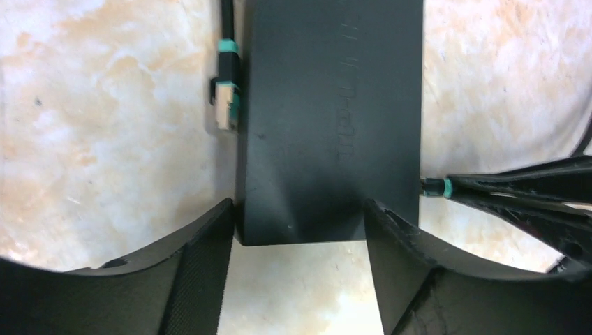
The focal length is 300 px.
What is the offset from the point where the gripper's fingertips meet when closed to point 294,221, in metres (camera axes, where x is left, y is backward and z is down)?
(0.003, 0.010, 0.005)

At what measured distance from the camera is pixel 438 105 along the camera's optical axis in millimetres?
209

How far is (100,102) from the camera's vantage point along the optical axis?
0.437ft

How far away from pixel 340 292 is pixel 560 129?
247 millimetres

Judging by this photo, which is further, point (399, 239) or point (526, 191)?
point (526, 191)

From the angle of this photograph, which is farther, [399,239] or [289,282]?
[289,282]

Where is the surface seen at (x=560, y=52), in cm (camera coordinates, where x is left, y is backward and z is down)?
(-23.1, -26.5, -10.2)

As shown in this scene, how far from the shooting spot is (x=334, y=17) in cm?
14.8

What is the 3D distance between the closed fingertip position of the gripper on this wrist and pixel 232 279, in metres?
0.05

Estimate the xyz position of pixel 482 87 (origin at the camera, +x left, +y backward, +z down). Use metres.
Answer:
(-0.137, -0.226, -0.060)

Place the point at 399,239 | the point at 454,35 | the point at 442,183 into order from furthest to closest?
the point at 454,35 > the point at 442,183 > the point at 399,239

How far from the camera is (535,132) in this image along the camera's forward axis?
0.25 metres

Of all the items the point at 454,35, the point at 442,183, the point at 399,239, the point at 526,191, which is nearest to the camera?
the point at 399,239

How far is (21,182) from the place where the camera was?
0.12m

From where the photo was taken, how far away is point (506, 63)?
0.24m

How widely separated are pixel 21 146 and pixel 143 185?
48 millimetres

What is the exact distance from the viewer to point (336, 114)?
5.85 inches

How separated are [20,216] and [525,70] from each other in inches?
13.36

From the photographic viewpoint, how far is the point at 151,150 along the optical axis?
141 millimetres

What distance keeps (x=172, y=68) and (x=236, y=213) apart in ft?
0.25

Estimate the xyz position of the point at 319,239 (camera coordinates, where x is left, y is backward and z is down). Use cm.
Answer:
(-0.9, -14.4, 3.4)

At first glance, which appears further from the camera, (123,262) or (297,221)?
(297,221)

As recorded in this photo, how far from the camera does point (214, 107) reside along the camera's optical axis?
0.15 m

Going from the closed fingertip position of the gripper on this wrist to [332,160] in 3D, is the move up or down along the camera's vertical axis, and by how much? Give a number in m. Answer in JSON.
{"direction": "up", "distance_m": 0.023}

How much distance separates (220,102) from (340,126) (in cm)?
5.9

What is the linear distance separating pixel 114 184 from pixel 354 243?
13.1 cm

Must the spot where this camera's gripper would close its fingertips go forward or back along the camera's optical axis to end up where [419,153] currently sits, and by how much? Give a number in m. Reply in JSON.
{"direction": "forward", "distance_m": 0.019}
